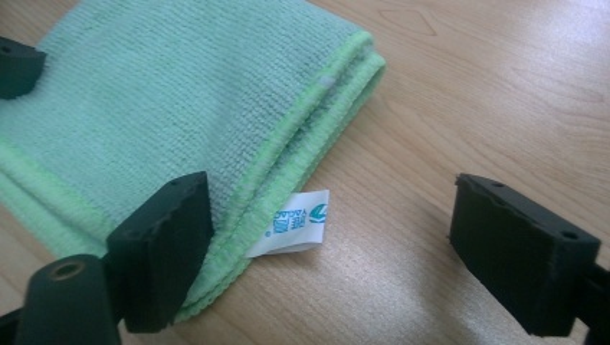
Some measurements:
Prompt: how far away is the point at x=238, y=75 from the camera in this shot
Give it in millimeters.
Response: 110 millimeters

Prompt: what is distance of the white label located at x=297, y=222 to the camera
Give it in millimeters.
Response: 99 millimeters

Prompt: Taking 200 millimeters as the threshold, is the point at x=465, y=325 beyond it from the camera?
Response: no

Prompt: Work out how far the point at x=512, y=138 is from the camera's viewpoint. Give it in millimeters.
Response: 122 millimeters

Prompt: Can you tell how far the point at x=609, y=237 is from the camera? Give it in millimeters.
Response: 104 millimeters

